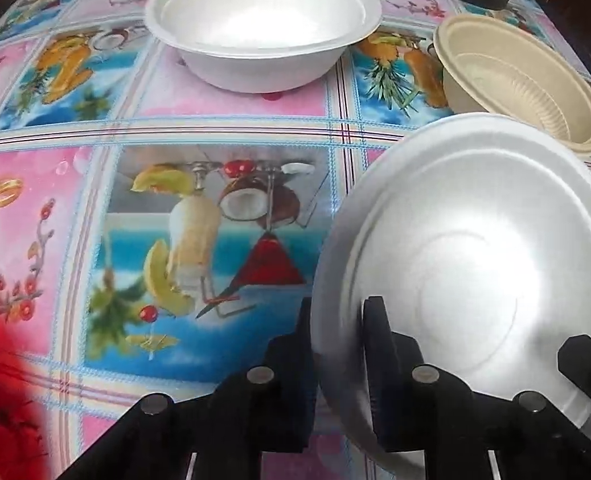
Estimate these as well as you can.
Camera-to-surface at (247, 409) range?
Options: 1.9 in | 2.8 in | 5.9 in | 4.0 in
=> 2.8 in
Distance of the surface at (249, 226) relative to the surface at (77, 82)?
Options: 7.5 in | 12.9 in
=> 7.5 in
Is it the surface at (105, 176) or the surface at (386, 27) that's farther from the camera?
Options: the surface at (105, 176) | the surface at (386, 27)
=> the surface at (386, 27)
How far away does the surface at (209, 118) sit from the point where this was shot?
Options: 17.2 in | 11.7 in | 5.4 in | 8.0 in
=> 8.0 in
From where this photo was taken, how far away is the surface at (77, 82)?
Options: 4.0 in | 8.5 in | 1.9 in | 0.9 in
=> 8.5 in
